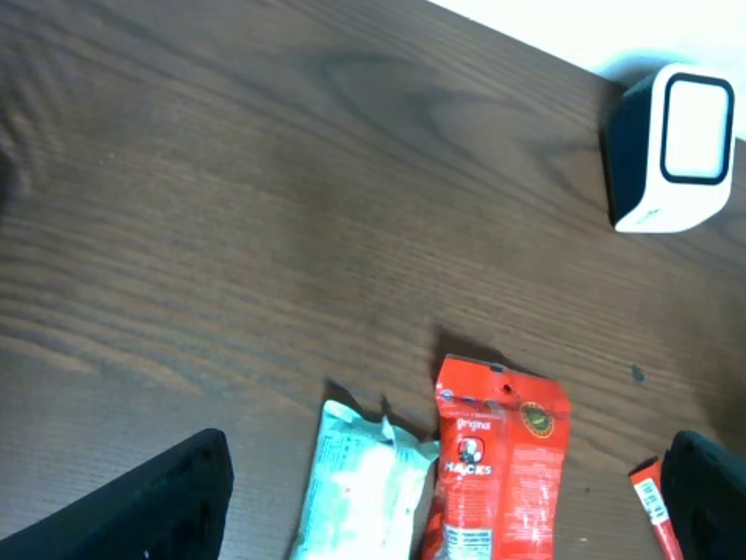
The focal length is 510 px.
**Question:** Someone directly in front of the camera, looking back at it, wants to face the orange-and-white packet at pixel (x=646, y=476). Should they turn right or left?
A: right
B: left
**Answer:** B

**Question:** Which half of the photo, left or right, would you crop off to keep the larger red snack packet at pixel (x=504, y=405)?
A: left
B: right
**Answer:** A

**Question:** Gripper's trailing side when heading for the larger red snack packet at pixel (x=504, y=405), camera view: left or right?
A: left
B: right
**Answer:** A

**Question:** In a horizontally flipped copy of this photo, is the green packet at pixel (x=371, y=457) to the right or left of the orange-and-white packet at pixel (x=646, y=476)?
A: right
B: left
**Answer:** A

